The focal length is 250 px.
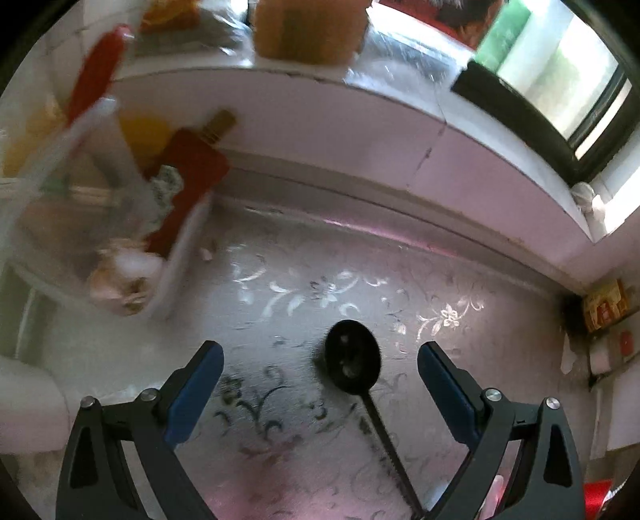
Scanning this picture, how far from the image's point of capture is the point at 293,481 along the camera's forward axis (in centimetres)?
12.5

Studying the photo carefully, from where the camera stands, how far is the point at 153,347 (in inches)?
5.71

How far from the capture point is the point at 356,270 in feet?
0.684

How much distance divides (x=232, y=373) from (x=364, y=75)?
22.9cm

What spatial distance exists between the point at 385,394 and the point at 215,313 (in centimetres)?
14.1

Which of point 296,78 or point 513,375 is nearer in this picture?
point 296,78

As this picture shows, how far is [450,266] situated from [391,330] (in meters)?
0.106

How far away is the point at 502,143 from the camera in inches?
5.96

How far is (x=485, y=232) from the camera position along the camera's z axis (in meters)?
0.207

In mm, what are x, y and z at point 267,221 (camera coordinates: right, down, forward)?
(-46, -46, 210)

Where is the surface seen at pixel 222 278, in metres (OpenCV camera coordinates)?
(-0.075, 0.003, 0.181)

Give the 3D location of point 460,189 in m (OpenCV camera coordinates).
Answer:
(0.120, -0.072, 0.175)

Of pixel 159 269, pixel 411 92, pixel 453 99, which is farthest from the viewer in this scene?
pixel 453 99

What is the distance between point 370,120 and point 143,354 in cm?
23.1

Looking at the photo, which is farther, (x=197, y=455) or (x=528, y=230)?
(x=528, y=230)

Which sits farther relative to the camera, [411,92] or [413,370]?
[413,370]

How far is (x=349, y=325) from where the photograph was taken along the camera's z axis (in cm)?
16.0

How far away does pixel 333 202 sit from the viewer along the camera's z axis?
204 millimetres

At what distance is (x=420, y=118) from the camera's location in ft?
0.433

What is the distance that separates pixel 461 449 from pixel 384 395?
0.104 metres

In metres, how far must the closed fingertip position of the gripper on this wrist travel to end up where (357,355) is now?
0.038

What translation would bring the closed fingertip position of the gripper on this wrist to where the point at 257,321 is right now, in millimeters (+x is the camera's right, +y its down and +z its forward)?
(-44, -1, 42)

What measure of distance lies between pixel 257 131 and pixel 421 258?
0.187 m

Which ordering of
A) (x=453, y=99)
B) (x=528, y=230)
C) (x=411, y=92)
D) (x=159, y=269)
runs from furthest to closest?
(x=528, y=230) → (x=453, y=99) → (x=411, y=92) → (x=159, y=269)

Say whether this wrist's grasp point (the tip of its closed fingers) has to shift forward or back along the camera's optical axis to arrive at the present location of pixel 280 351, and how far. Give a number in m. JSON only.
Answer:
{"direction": "forward", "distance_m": 0.036}

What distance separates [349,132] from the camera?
151 millimetres

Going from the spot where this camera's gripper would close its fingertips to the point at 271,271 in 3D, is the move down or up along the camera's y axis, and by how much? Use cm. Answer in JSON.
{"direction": "up", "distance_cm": 3.7}
